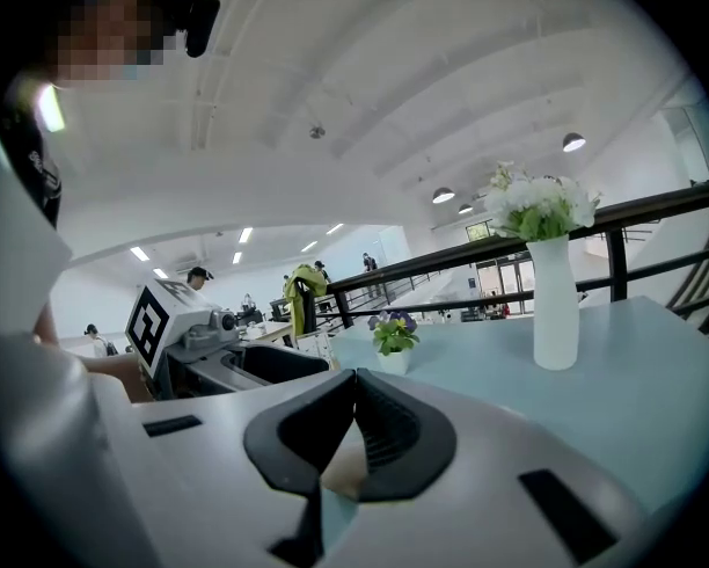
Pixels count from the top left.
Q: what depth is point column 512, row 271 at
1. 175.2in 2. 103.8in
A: 1
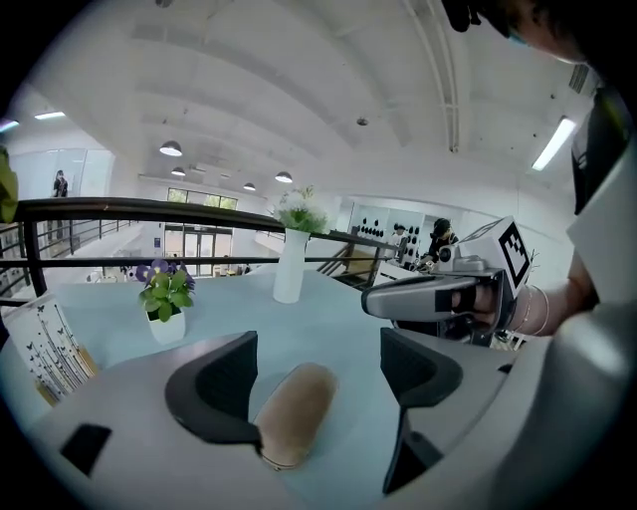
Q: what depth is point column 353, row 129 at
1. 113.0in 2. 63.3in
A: 1
